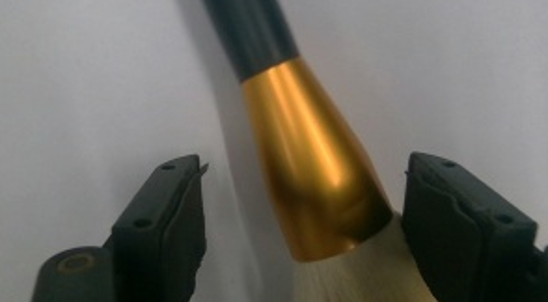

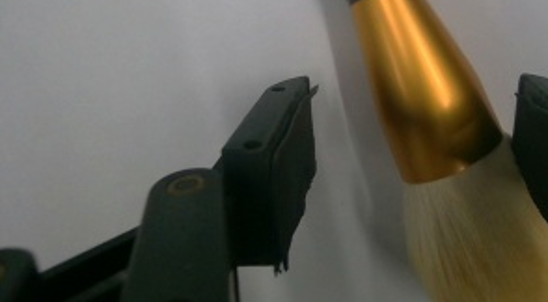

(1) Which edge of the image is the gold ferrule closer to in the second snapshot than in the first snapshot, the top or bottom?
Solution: top
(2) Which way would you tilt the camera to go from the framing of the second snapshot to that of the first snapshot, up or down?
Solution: up
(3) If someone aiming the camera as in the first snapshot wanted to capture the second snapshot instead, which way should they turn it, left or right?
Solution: left
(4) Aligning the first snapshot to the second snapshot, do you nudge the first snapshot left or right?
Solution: right
